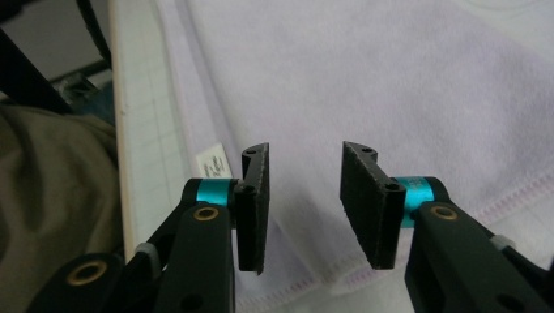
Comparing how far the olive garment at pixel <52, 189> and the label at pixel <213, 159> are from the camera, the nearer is the label.
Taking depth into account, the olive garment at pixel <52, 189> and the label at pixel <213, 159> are 15.4 centimeters apart.
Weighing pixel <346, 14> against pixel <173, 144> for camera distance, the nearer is pixel <173, 144>.
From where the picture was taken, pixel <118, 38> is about 28.1 centimeters away.
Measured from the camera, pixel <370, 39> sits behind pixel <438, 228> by 14.3 centimeters.
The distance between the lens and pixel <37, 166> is 24.0 centimeters.
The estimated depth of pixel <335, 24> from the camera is 22.2 centimeters.
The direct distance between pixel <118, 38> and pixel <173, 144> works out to 16.7 centimeters.
